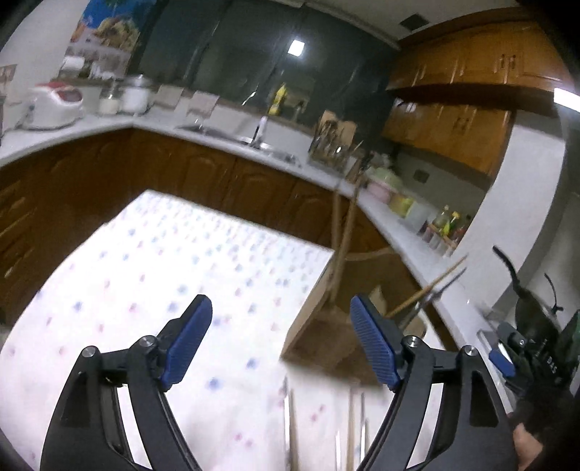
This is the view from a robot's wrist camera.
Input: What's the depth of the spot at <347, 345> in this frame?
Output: Close to 23.5 centimetres.
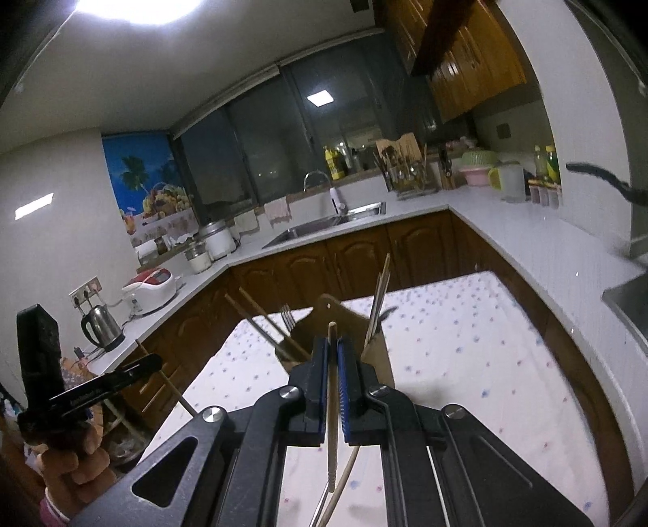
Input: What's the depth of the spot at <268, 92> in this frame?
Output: Close to 168.0 centimetres.
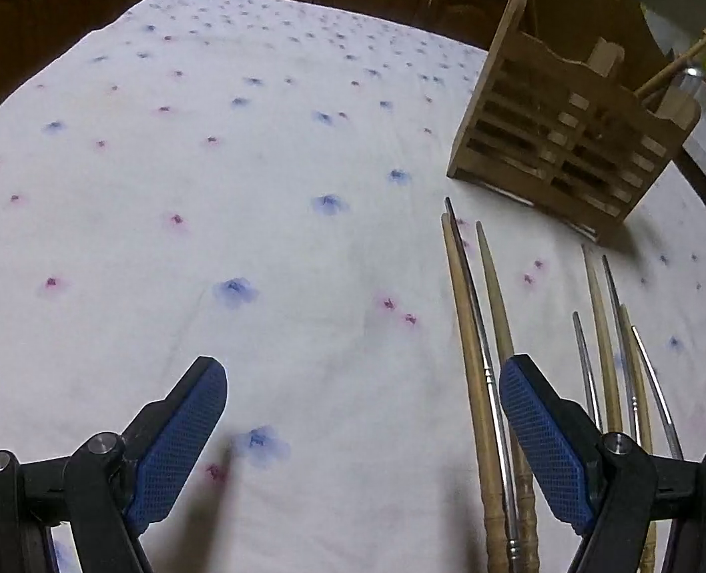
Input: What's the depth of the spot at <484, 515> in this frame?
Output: Close to 14.6 centimetres.
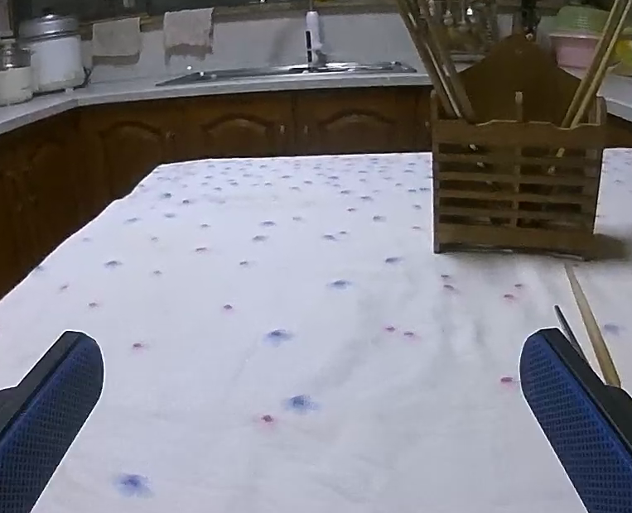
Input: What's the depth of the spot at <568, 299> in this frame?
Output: Close to 34.1 centimetres.
